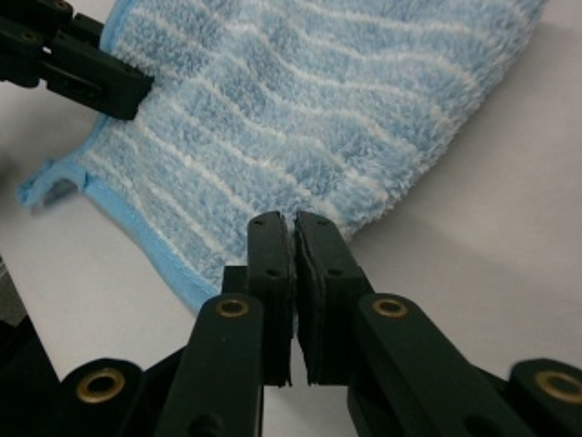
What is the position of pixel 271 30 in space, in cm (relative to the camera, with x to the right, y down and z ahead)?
(-0.8, -7.8, 16.2)

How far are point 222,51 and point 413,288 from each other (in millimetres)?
119

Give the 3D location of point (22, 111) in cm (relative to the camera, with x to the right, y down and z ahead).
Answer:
(-17.7, -7.1, 24.3)

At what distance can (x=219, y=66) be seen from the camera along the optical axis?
0.16 meters

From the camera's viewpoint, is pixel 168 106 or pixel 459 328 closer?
pixel 459 328

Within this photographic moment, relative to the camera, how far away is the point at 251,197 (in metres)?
0.12

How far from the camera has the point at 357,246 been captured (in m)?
0.12

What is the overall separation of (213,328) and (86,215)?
0.14 meters

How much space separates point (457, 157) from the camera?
0.13 meters

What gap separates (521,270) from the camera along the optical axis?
11.2 cm

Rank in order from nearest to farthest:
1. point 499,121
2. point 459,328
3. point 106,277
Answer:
point 459,328 → point 499,121 → point 106,277

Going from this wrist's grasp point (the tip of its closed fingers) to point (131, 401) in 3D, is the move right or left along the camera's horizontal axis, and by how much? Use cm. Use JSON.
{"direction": "left", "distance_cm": 2.0}

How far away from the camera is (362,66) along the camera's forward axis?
13.4 cm

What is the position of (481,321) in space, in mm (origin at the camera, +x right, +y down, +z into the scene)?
(50, 27, 109)

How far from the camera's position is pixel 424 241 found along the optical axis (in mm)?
123

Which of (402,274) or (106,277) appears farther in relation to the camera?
(106,277)

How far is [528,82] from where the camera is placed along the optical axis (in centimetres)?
13.6

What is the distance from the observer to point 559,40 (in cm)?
13.9

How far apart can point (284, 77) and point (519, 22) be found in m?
0.08

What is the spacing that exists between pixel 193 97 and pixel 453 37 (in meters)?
0.10

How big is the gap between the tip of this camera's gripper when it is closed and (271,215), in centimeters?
1.7

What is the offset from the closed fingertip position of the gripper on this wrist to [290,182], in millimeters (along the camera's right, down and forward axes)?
(1, -19, 5)

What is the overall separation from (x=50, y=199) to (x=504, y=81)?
8.13 inches

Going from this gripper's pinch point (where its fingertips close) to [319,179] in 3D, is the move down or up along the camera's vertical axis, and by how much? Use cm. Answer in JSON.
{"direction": "up", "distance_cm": 2.0}

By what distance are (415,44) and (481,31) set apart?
0.82 inches

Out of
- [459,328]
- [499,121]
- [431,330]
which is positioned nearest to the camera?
[431,330]
